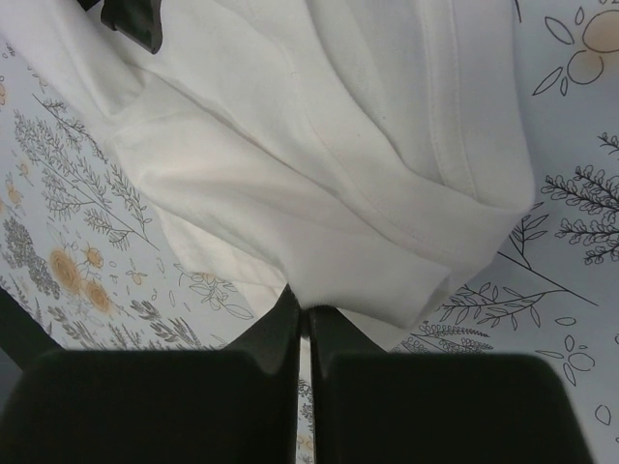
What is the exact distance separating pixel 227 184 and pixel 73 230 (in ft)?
0.62

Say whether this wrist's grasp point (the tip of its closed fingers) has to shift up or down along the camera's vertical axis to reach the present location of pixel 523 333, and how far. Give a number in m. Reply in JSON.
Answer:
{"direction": "down", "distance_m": 0.019}

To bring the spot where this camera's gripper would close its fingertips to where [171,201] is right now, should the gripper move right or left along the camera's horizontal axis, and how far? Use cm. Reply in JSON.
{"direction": "left", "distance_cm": 6.3}

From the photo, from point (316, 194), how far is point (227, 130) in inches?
2.06

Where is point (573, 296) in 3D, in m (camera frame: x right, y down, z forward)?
(0.096, 0.022, 0.137)

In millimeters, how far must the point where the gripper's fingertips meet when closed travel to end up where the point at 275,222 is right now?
28

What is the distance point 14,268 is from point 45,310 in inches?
2.08

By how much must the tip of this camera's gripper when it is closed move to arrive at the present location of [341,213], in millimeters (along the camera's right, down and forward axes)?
(15, -29, 7)

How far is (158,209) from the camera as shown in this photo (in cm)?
22.8

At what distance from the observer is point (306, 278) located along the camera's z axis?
129 millimetres

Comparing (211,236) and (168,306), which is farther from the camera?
(168,306)

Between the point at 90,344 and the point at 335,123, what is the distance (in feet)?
1.05

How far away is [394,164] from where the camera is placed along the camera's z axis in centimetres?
14.7

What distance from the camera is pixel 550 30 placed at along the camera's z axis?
0.375 feet

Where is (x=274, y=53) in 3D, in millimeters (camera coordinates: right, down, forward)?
(-15, -75, 156)

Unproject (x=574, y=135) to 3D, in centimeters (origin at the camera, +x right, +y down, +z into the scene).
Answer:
(8.5, -3.2, 12.0)

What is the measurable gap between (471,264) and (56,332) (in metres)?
0.40

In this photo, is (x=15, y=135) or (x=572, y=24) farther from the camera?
(x=15, y=135)

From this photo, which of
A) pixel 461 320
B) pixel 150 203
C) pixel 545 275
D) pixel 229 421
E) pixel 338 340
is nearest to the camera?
pixel 229 421

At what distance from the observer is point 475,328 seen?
15.9cm

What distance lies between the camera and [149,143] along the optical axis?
7.06 inches

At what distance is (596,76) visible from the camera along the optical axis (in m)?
0.11

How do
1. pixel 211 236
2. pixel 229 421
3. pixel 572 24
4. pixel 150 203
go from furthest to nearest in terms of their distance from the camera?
pixel 150 203
pixel 211 236
pixel 572 24
pixel 229 421

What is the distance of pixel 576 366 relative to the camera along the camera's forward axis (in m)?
0.14

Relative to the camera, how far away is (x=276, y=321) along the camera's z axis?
97 millimetres

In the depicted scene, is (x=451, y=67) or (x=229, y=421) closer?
(x=229, y=421)
